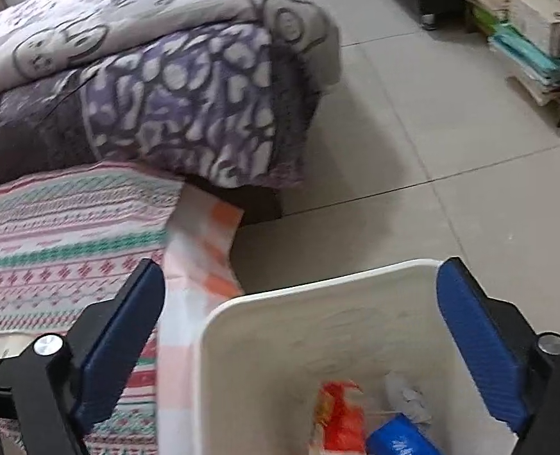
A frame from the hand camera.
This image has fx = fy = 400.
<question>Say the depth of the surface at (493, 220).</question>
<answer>The distance from the camera to the surface at (493, 220) is 0.599 m.</answer>
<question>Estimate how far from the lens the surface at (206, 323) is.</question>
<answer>The estimated depth of the surface at (206, 323) from the camera is 0.315 m.</answer>
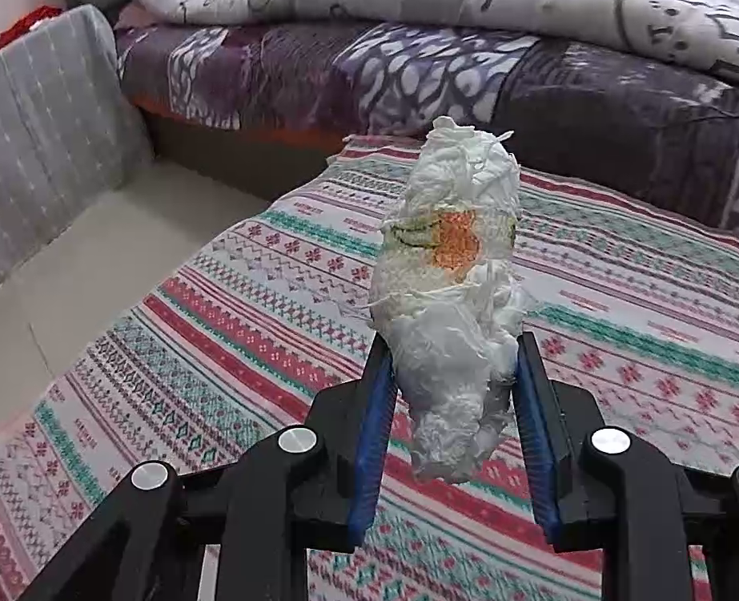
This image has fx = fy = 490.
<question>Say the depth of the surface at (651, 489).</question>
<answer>The distance from the camera to the surface at (651, 489) is 0.061 m.</answer>
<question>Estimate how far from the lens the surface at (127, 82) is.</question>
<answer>The estimated depth of the surface at (127, 82) from the camera is 1.107 m.</answer>
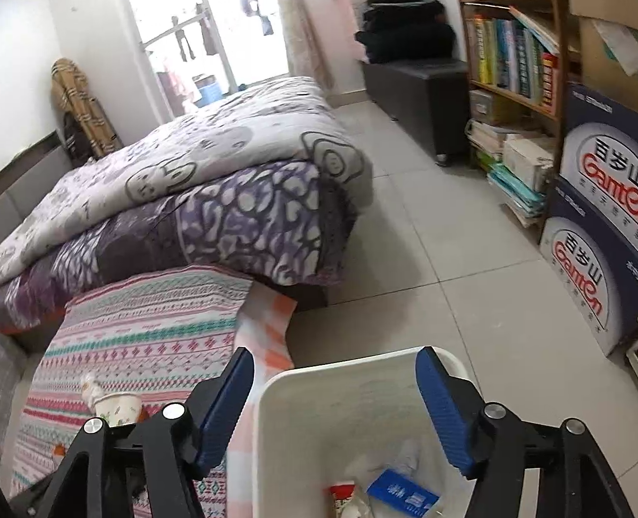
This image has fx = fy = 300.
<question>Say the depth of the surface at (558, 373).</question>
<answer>The distance from the camera to the surface at (558, 373) is 0.417 m.</answer>
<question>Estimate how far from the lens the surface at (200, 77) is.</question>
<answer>The estimated depth of the surface at (200, 77) from the camera is 2.101 m.</answer>
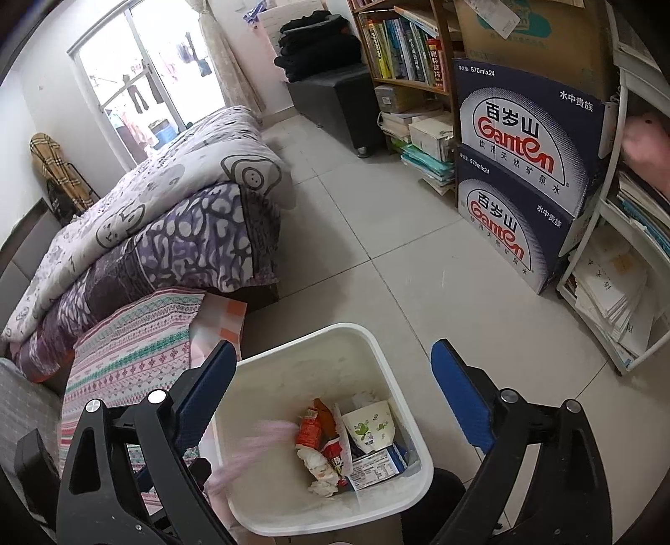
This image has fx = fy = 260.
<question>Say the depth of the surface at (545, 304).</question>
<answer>The distance from the camera to the surface at (545, 304) is 0.465 m.</answer>
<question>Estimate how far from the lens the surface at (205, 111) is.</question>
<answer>The estimated depth of the surface at (205, 111) from the camera is 1.868 m.</answer>
